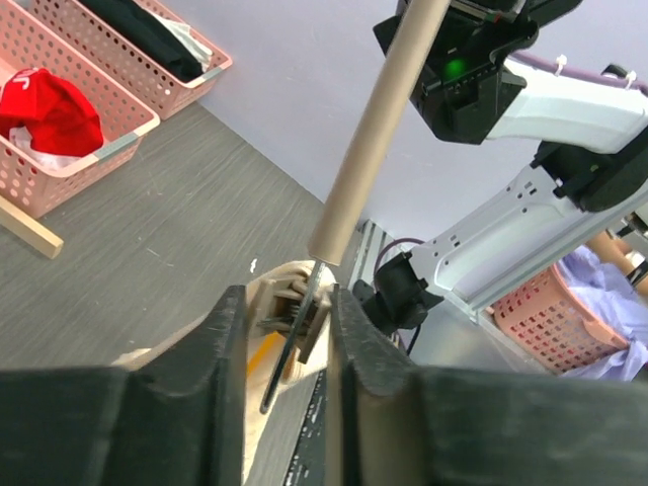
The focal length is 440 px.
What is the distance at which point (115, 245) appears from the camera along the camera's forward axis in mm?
504

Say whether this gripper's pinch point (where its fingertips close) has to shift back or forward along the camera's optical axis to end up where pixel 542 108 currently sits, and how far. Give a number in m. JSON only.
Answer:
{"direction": "forward", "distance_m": 0.227}

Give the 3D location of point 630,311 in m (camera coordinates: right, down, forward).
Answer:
(0.627, 0.141, 0.943)

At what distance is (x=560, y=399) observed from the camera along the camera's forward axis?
1.33 inches

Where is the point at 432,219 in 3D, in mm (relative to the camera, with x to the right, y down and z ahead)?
(220, -49, 917)

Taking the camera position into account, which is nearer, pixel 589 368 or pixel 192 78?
pixel 192 78

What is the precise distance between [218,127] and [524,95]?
59.3 centimetres

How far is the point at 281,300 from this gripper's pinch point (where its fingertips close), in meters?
0.02

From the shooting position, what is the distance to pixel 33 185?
0.42 m

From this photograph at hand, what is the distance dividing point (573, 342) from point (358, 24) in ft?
2.47

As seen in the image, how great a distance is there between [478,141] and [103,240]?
0.42 m

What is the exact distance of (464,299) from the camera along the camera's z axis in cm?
97.0

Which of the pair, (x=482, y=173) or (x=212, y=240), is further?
(x=482, y=173)

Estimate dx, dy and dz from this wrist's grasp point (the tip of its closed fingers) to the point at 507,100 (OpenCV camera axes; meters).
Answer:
(0.153, -0.126, 0.193)

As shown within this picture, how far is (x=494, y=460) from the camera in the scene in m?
0.03

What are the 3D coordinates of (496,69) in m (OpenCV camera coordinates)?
(0.119, -0.121, 0.313)

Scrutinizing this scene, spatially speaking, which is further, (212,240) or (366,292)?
(366,292)

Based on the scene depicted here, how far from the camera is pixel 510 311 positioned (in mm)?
971

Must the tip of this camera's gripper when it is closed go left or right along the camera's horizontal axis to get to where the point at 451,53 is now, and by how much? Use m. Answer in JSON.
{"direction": "right", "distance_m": 0.102}

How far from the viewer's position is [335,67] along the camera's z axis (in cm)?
80.5

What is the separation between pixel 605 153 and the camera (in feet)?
1.50

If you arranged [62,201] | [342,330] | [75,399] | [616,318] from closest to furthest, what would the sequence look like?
[75,399] < [342,330] < [62,201] < [616,318]

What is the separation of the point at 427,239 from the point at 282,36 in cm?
49.3

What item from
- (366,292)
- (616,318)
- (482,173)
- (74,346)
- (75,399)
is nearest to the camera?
(75,399)

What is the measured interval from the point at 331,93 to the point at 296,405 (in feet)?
1.87

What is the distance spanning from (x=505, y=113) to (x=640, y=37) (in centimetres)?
48.9

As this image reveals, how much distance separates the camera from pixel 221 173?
0.73 metres
